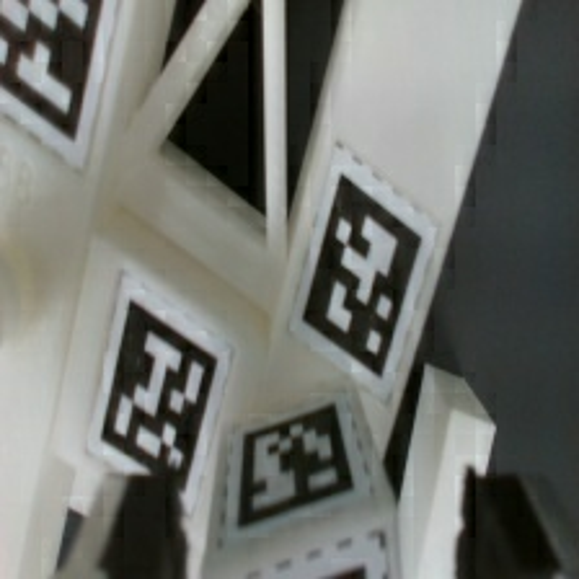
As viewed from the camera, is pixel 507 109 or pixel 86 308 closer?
pixel 86 308

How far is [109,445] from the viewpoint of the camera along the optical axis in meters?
0.091

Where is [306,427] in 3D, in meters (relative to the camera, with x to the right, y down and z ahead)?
(0.003, 0.017, 0.084)

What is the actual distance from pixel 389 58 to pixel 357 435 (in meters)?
0.043

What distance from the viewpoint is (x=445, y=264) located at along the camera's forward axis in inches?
7.71

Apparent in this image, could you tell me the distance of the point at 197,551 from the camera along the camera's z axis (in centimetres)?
9.4

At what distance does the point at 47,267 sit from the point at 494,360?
0.638 feet

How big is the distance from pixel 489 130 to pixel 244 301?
144 millimetres

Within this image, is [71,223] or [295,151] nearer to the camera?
[71,223]

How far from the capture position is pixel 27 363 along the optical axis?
0.285 ft

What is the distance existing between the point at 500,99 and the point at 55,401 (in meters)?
0.185

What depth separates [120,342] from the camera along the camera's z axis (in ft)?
0.286

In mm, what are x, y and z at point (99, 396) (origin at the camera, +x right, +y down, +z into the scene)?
(-42, 14, 89)

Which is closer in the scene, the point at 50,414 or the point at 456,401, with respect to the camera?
the point at 50,414

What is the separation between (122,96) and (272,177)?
0.032 metres

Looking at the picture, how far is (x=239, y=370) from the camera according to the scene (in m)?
0.091

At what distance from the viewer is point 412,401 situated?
20.5 centimetres

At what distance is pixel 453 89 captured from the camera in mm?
86

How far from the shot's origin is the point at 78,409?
89mm

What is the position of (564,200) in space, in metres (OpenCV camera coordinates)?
(0.129, -0.023, 0.195)

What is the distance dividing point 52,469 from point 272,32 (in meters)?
0.073
